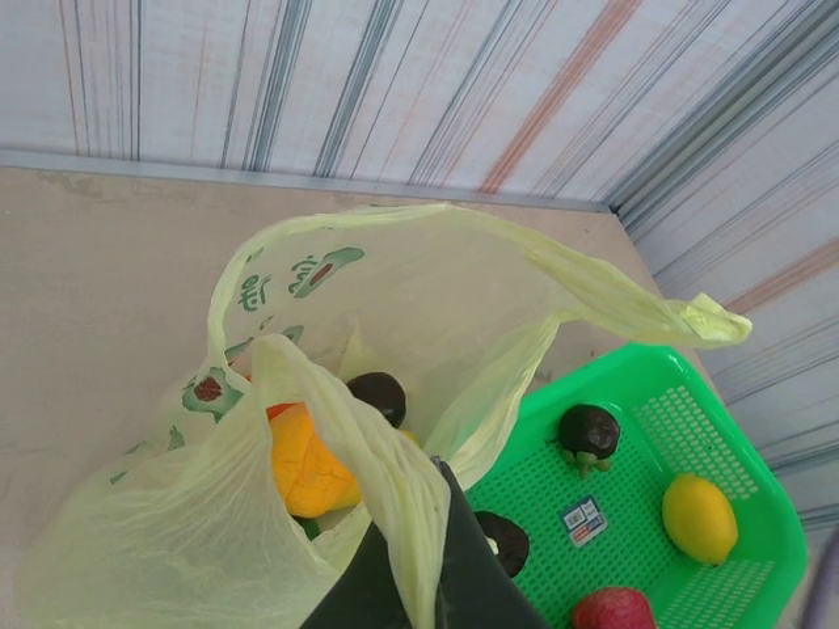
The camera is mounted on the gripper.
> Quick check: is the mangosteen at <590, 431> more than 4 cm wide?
yes
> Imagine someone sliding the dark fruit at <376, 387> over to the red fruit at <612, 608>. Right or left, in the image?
right
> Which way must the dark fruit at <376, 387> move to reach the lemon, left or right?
right
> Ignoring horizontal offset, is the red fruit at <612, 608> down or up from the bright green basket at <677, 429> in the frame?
down
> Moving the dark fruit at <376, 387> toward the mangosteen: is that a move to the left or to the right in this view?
right
